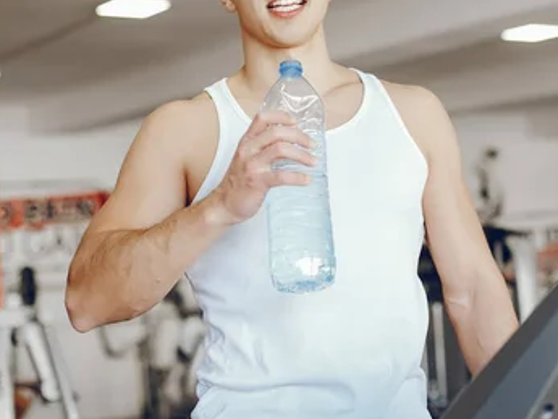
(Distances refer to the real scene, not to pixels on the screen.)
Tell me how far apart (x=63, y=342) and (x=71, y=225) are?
924 mm

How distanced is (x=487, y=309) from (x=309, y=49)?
35 centimetres

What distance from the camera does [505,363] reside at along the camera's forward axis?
67 cm

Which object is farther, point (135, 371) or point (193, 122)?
point (135, 371)

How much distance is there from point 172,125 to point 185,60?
20.4 feet

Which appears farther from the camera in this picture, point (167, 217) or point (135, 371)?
point (135, 371)

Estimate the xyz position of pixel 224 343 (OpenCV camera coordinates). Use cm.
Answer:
(-6, 14, 121)

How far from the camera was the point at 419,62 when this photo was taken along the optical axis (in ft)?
26.2

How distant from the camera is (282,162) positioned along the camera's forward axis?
1.18 meters

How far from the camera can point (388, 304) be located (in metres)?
1.20

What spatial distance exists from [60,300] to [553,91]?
4202 mm

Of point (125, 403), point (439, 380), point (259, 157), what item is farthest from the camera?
point (125, 403)

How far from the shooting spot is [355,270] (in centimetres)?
119

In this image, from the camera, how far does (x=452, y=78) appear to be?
28.9ft

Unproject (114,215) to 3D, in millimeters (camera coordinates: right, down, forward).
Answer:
(-172, 7, 1219)

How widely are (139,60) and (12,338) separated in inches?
120

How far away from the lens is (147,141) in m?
1.25

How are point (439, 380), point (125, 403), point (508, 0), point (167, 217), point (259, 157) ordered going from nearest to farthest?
point (259, 157) < point (167, 217) < point (508, 0) < point (439, 380) < point (125, 403)

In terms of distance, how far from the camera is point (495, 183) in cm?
1070

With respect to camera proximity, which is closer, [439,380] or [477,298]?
[477,298]

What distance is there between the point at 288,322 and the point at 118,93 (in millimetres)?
7106

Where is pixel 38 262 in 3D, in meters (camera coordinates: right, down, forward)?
(-1.89, 0.42, 9.22)

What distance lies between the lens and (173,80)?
7.52 meters
